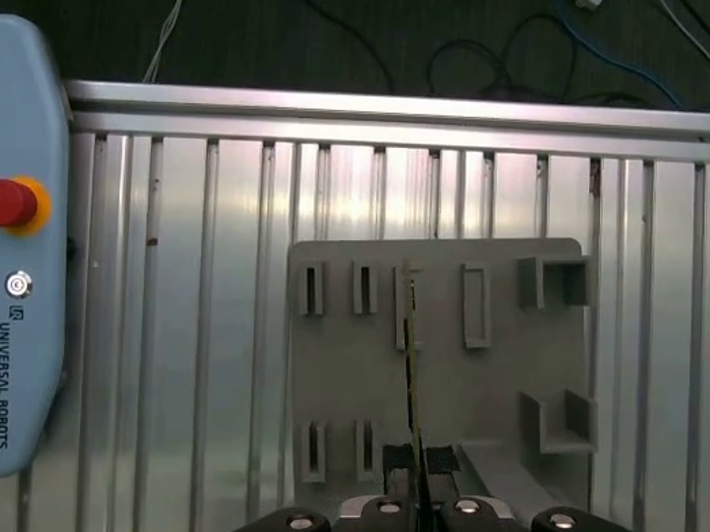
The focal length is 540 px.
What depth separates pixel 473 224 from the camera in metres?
0.385

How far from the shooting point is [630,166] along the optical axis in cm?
38.5

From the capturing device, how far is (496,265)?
14.82 inches

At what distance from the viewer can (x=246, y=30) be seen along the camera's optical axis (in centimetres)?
124.1

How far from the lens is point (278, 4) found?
4.072ft

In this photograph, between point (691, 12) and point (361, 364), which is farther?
point (691, 12)

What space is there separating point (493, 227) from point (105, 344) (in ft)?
0.945

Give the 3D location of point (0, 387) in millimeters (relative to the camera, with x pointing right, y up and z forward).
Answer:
(-223, -77, 349)

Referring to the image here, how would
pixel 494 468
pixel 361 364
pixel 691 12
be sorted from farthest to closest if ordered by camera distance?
pixel 691 12 > pixel 361 364 > pixel 494 468

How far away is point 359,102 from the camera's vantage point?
1.271 feet

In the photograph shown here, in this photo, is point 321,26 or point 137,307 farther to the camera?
point 321,26

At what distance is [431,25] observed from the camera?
1235 mm

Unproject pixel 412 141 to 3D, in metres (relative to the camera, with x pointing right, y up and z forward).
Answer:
(0.042, 0.090, 0.388)

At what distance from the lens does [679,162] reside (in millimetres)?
386

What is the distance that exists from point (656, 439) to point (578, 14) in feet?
3.807

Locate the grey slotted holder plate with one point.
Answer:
(496, 377)

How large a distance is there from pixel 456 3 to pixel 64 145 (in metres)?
1.115

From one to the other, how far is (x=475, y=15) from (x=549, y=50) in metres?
0.191
